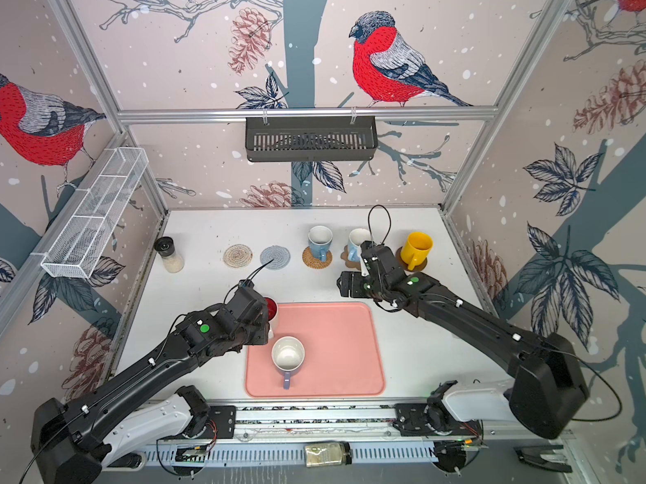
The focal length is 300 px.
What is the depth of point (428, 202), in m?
1.282
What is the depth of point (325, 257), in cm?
97.3
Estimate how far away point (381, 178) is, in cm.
118.1
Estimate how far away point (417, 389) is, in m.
0.813
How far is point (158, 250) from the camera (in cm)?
95.8
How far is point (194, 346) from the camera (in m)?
0.496
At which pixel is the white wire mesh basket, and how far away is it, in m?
(126, 164), 0.939 m
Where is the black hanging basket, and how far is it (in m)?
(309, 140), 1.073 m
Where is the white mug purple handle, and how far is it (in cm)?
(287, 354), 84.6 cm
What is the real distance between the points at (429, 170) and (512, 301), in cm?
53.0
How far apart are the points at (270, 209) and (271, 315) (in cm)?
54.4
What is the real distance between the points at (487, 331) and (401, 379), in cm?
41.5
